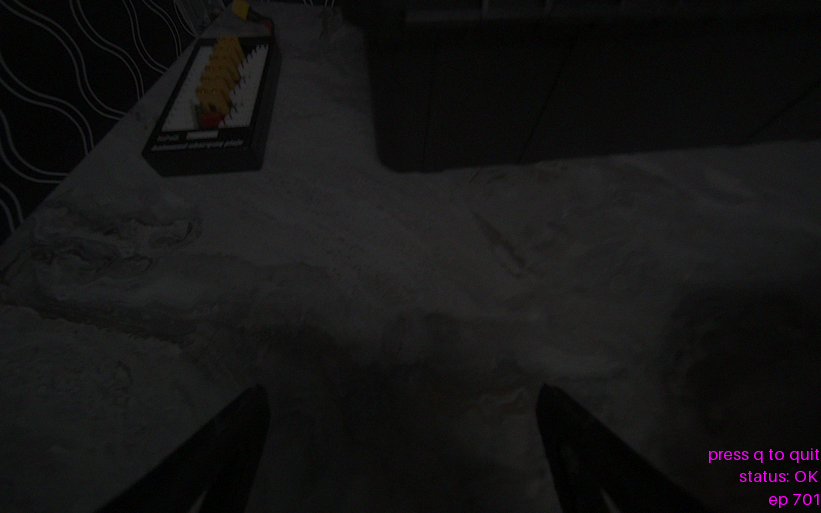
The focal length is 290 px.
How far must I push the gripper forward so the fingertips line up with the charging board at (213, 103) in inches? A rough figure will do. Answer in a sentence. Moving straight along its axis, the tool tip reaches the level of the charging board at (213, 103) after 6 inches.
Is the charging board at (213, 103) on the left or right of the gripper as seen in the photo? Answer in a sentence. To bring the tool in line with the charging board at (213, 103), nudge it left.
